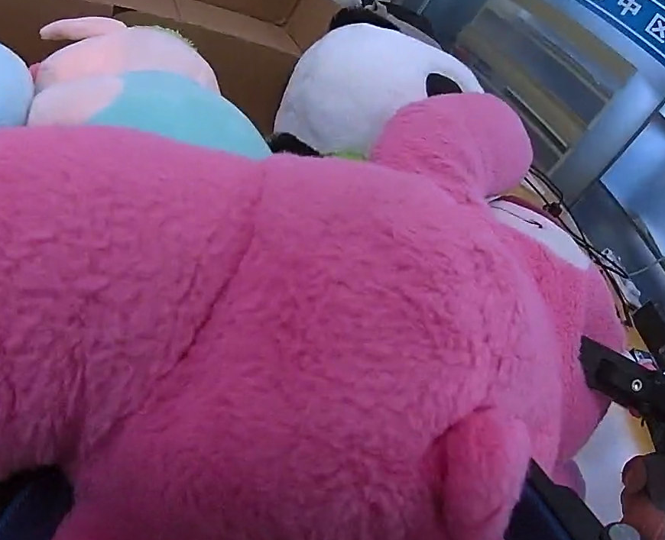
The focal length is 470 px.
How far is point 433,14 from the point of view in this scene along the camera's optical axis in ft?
3.28

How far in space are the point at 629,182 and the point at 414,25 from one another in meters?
0.55

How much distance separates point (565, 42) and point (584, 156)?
8.90 inches

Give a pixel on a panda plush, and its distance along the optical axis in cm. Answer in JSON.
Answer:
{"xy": [367, 86], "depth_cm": 23.0}

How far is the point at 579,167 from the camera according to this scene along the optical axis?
732 millimetres

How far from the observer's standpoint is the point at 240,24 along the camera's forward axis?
1.621ft

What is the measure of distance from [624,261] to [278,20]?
627 millimetres

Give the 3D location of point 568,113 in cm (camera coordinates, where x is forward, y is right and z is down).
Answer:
(74.6, 43.2, -28.2)

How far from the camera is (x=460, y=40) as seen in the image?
0.95 meters

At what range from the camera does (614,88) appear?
0.67 metres

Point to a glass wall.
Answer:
(657, 86)

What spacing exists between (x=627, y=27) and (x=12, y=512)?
0.93m

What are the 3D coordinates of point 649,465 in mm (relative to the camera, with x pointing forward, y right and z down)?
(167, 148, 86)

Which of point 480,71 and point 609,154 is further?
point 480,71

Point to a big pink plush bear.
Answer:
[153,315]

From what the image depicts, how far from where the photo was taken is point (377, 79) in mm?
232

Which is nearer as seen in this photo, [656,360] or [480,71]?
[656,360]

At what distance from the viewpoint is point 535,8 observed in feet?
2.56

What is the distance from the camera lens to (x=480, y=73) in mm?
907
